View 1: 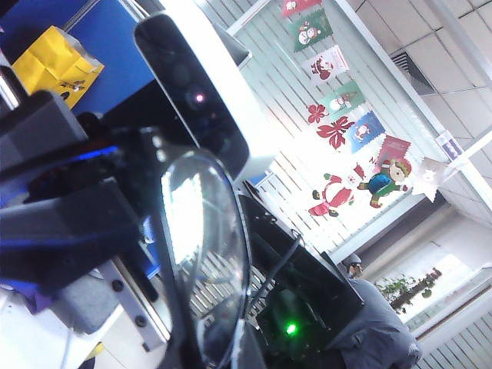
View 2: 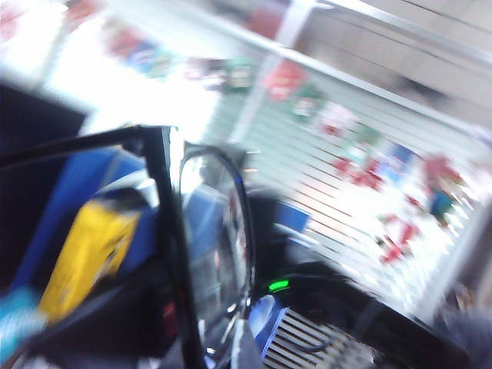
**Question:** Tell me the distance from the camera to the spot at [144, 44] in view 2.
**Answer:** approximately 8.0 feet

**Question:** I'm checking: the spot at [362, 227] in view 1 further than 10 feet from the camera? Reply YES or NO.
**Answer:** NO

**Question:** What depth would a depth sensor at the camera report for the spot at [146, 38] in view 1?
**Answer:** approximately 0.4 feet

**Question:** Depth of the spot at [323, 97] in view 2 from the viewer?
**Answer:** approximately 7.1 feet

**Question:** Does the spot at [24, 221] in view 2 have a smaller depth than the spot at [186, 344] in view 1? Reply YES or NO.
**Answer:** NO

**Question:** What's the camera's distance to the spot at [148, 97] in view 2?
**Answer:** approximately 7.8 feet

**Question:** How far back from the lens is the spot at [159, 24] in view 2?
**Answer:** approximately 8.0 feet

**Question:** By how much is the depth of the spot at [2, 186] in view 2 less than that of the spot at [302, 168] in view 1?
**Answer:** 5.3 feet

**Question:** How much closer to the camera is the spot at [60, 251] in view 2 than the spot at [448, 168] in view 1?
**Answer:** 3.8 feet

